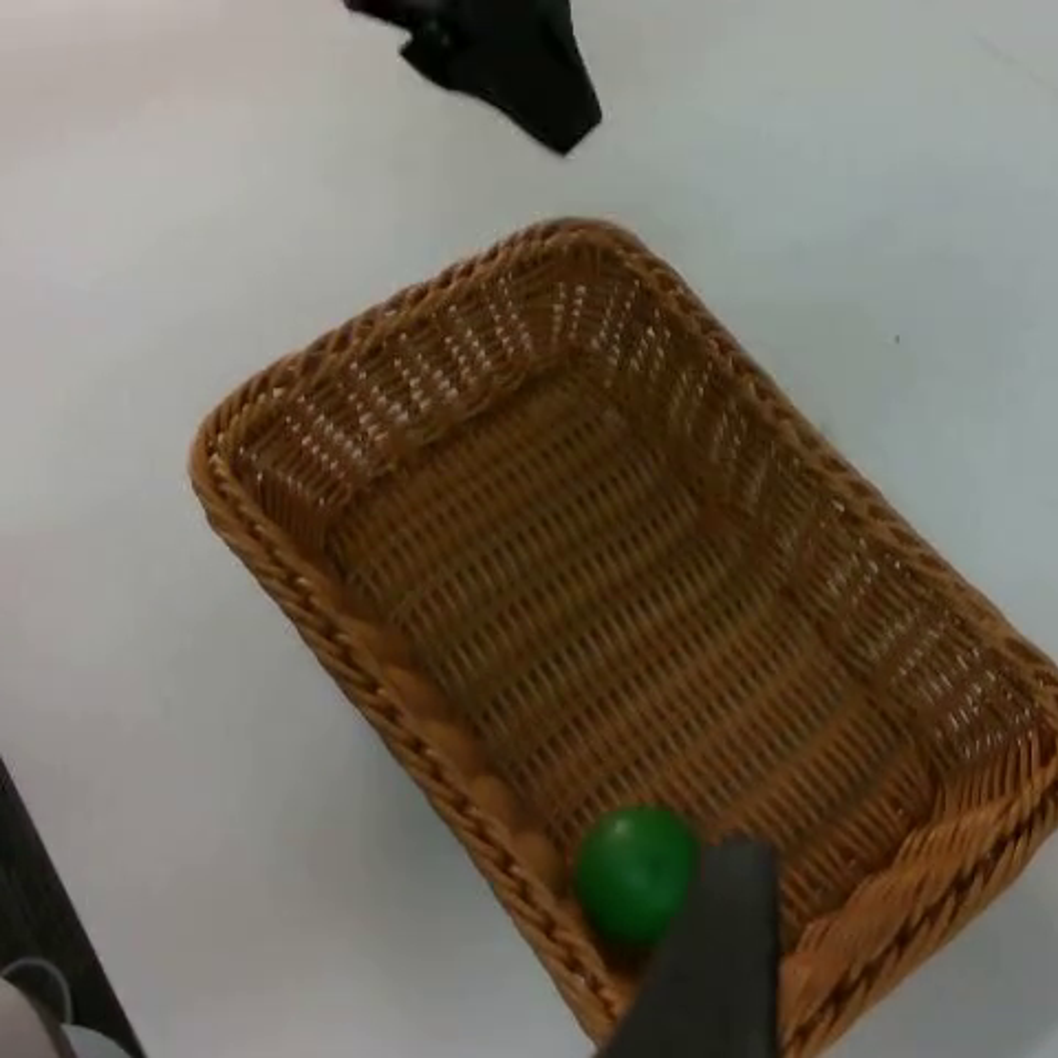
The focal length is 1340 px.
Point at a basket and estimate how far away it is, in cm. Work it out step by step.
Pixel: (565, 545)
Edges: (408, 291), (909, 968)
Apparent size = sqrt((909 - 408)^2 + (968 - 291)^2) = 842 px
True size ≈ 29.7 cm
Distance = focal length * true size / apparent size = 1340 * 29.7 / 842 = 47.3 cm
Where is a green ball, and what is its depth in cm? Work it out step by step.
Pixel: (640, 854)
Edges: (617, 942), (651, 807)
Apparent size = sqrt((651 - 617)^2 + (942 - 807)^2) = 139 px
True size ≈ 4.2 cm
Distance = focal length * true size / apparent size = 1340 * 4.2 / 139 = 40.5 cm
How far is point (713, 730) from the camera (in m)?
0.487
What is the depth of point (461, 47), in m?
0.407
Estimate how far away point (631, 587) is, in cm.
51.3
